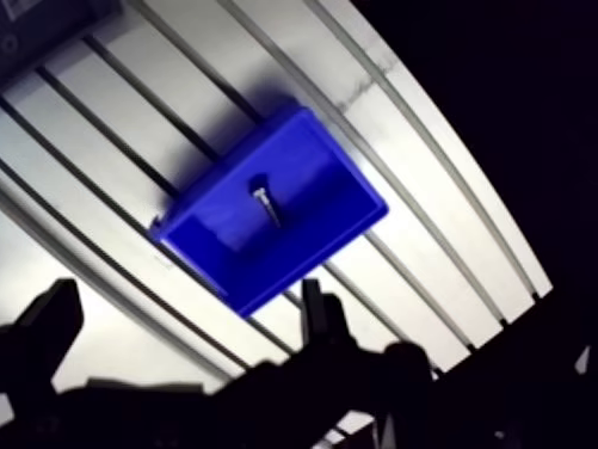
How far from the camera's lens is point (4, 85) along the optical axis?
314mm

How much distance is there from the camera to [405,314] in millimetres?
476

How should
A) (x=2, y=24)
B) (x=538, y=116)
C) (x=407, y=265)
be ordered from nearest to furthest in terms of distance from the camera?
1. (x=2, y=24)
2. (x=407, y=265)
3. (x=538, y=116)

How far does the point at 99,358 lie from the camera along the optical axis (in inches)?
17.98

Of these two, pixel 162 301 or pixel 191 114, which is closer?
pixel 191 114

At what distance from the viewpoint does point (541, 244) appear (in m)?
1.560

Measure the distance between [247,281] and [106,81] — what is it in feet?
0.696

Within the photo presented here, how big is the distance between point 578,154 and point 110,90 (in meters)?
1.608

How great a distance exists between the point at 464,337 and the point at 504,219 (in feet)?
0.521

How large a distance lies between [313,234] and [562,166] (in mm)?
1439

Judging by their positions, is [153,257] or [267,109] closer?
[267,109]

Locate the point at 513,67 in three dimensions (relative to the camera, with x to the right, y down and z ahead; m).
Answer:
(0.678, -0.492, 1.262)

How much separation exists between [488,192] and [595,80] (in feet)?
4.390

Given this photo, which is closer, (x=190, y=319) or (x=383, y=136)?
(x=383, y=136)

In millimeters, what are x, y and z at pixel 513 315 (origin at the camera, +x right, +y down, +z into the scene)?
(256, 106, 493)

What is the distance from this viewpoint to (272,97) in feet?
1.216

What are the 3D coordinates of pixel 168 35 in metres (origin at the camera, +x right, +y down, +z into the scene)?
(-0.105, -0.157, 0.344)

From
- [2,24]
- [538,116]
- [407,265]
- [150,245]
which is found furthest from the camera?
[538,116]

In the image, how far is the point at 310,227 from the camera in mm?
388

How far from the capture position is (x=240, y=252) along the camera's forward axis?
0.425 meters

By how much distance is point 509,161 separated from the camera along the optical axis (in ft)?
4.575

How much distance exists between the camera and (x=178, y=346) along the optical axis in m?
0.463

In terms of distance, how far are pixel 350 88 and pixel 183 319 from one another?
0.284m
